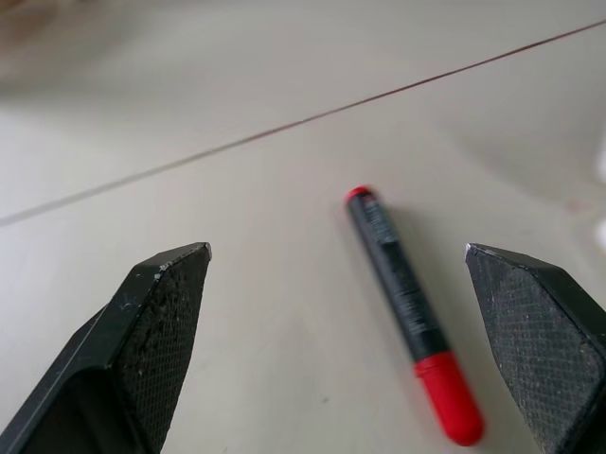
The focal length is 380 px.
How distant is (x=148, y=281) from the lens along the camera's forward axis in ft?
0.227

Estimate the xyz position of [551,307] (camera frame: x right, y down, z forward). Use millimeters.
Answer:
(44, 14, 66)

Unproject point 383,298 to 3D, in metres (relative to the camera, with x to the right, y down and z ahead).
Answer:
(0.038, 0.033, 0.175)

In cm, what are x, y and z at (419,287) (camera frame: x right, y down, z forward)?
(5.4, 2.7, 17.4)

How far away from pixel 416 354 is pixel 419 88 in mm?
184

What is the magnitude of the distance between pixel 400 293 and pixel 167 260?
121 mm

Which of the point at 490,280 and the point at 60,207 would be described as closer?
the point at 490,280

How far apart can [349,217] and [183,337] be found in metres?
0.134

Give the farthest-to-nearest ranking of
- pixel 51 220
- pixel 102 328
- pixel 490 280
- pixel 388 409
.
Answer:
pixel 51 220, pixel 388 409, pixel 490 280, pixel 102 328

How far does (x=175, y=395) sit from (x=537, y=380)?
0.233 ft

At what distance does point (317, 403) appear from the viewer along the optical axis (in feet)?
0.483

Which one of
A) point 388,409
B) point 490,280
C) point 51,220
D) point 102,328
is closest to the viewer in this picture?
point 102,328

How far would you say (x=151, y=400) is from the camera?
66 millimetres

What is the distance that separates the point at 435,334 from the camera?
0.528 ft

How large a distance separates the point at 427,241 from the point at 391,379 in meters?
0.072

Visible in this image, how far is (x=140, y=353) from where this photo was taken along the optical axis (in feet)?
0.204

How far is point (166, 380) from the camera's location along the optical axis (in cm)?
7.1

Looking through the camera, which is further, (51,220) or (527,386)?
(51,220)

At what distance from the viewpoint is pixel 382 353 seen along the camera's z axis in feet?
0.527

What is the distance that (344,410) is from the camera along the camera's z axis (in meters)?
0.147

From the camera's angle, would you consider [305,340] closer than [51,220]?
Yes

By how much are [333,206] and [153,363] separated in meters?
0.149

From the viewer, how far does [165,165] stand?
230 mm
